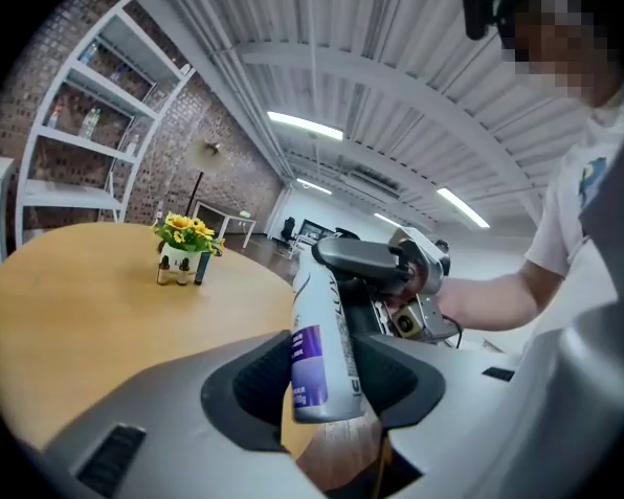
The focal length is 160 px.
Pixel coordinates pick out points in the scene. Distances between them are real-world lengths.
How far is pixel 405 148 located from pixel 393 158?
0.48m

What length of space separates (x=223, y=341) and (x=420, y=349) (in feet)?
1.22

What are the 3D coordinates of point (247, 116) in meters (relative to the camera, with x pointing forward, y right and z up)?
(2.508, -1.310, 2.672)

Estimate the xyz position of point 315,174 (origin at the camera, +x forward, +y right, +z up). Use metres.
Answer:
(4.777, 0.107, 2.418)

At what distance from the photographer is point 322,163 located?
424.4 cm

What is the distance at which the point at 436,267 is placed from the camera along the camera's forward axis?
13.7 cm

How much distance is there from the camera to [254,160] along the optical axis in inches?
144.38

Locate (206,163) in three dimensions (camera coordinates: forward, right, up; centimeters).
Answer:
(47.8, -38.5, 31.4)

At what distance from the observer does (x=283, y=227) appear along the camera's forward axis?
5576 mm

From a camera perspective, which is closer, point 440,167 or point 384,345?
point 384,345

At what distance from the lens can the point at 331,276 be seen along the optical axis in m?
0.12

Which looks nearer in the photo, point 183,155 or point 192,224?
point 192,224

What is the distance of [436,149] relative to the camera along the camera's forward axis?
180.7 cm

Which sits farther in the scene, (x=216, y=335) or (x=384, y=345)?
(x=216, y=335)

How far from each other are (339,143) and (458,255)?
12.305ft

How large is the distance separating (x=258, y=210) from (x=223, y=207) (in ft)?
7.28

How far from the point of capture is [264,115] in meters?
2.34

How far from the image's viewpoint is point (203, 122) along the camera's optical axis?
1790 mm

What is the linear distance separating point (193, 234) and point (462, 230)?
497.0 cm

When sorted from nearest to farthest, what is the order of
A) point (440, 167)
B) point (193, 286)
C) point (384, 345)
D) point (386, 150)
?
point (384, 345), point (193, 286), point (440, 167), point (386, 150)

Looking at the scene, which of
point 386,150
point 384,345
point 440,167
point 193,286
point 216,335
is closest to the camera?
point 384,345

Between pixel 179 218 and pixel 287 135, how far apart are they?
410.7 centimetres

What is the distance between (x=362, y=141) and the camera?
2626 millimetres
